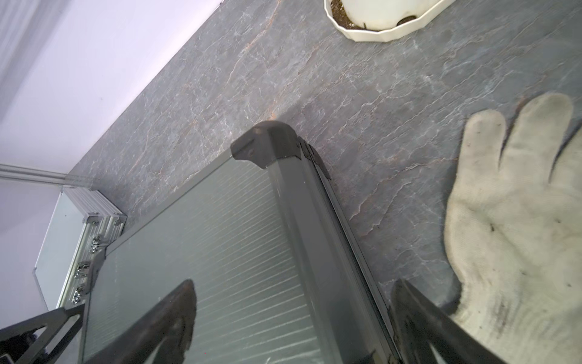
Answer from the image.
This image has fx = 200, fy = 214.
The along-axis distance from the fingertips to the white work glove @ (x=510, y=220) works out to 6 centimeters.
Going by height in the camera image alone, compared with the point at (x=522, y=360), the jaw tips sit higher.
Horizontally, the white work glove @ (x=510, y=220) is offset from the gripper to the right.
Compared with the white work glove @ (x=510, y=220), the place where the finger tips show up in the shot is lower.
